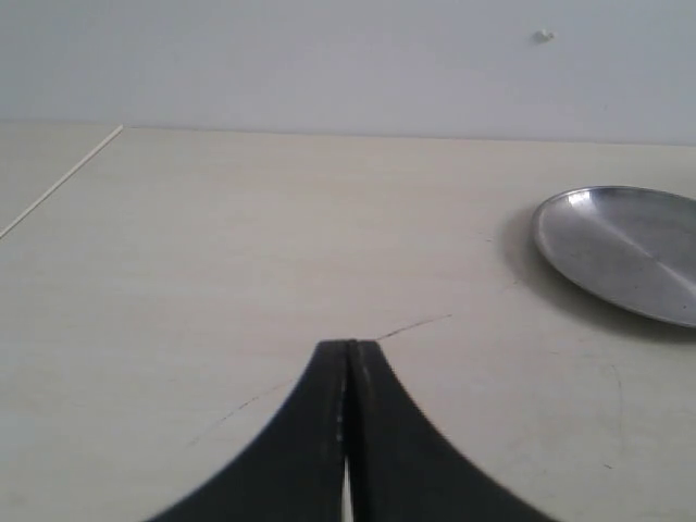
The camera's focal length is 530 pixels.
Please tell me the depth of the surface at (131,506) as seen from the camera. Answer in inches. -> 11.0 inches
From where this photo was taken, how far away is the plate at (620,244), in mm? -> 472 millimeters
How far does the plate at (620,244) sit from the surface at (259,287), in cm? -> 31.4 centimeters
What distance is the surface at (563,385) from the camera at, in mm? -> 345 millimeters
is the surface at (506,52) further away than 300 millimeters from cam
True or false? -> true
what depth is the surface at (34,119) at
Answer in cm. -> 71.4 centimeters
